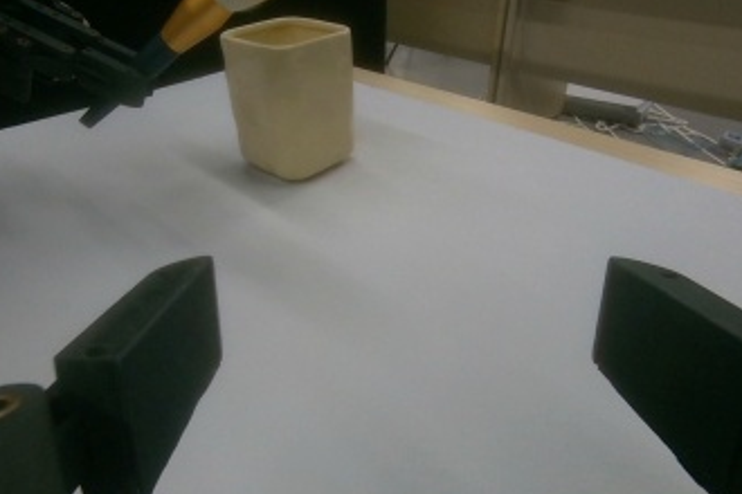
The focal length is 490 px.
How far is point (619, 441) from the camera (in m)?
0.214
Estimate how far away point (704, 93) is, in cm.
137.1
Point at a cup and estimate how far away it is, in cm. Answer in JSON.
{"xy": [286, 52], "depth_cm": 33.8}
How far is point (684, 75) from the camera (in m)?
1.382
